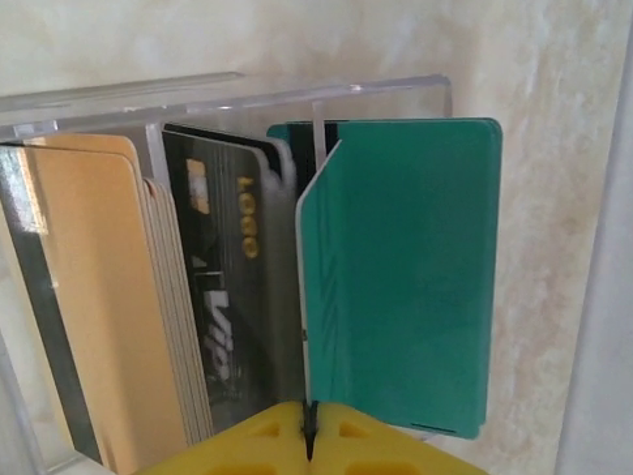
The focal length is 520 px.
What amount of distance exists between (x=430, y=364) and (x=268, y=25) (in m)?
0.109

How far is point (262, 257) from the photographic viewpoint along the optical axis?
0.100 m

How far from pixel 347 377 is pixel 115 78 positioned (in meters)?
0.099

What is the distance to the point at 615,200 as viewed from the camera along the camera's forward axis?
0.331 metres

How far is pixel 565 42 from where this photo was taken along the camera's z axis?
0.816ft

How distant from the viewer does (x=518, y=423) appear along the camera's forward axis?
1.053ft

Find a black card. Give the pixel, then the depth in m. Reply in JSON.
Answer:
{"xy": [223, 286], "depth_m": 0.104}

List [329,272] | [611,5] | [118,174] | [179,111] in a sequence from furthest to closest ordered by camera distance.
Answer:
[611,5] > [179,111] > [329,272] > [118,174]

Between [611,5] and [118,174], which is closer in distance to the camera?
[118,174]

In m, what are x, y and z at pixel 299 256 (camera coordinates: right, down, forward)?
(-0.003, 0.004, 0.096)

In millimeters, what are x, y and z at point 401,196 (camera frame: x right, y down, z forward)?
(19, -9, 117)

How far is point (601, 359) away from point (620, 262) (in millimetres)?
74

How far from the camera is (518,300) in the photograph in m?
0.283

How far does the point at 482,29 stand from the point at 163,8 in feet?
0.443

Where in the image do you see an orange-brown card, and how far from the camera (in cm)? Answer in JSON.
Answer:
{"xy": [101, 298], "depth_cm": 10.3}

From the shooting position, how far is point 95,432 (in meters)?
0.127

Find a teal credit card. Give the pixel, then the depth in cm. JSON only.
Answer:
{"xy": [406, 273], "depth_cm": 12.3}

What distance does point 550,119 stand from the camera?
0.843 ft

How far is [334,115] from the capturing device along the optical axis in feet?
0.585

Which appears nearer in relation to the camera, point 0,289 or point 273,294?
point 273,294
